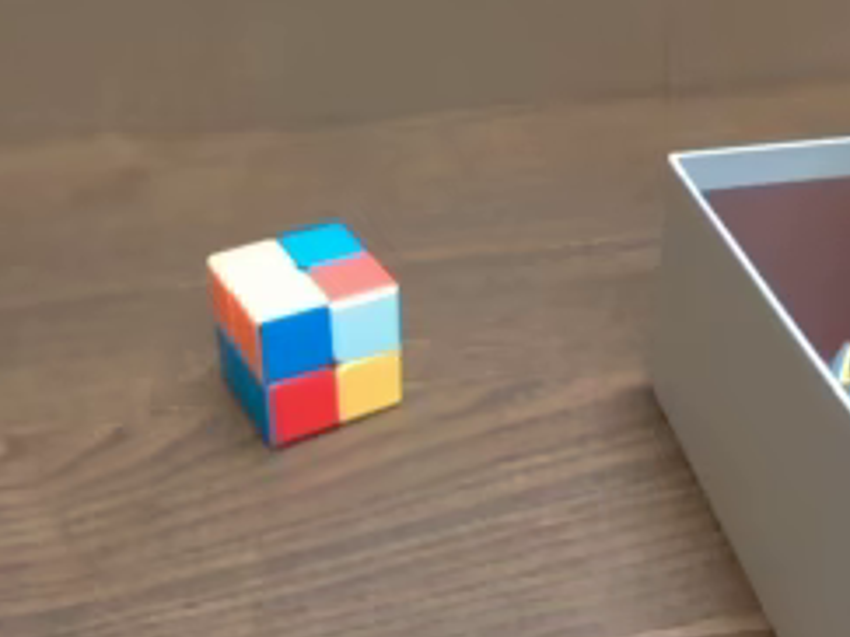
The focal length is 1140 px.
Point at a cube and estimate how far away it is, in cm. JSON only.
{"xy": [302, 288], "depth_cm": 37.2}
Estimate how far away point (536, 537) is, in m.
0.34
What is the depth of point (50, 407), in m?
0.40
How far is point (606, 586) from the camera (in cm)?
32.7
